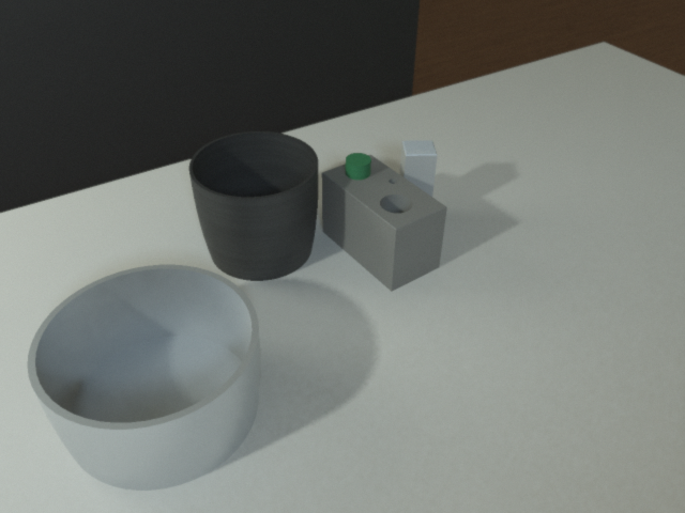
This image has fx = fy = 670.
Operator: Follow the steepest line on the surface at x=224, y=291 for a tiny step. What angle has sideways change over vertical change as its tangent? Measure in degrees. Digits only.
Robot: 2
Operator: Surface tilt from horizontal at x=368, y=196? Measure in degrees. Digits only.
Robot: 0
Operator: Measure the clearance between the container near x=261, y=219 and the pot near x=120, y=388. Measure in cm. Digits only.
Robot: 4.5
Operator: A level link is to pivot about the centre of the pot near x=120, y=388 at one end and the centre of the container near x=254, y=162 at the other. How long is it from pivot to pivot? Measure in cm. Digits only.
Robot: 13.5
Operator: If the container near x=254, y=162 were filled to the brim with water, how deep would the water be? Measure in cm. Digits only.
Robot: 6.3
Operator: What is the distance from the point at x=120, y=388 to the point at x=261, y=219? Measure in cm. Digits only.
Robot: 11.8
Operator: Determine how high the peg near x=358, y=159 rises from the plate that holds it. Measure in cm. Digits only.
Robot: 1.0
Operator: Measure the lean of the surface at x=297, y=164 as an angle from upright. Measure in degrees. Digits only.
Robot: 2
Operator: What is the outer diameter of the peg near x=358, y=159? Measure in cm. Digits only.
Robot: 1.6
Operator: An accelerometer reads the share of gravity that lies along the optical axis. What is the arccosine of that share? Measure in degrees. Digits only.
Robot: 51
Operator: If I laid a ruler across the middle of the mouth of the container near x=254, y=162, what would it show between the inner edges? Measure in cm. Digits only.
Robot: 7.3
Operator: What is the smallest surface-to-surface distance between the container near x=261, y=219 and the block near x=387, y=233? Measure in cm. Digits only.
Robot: 0.5
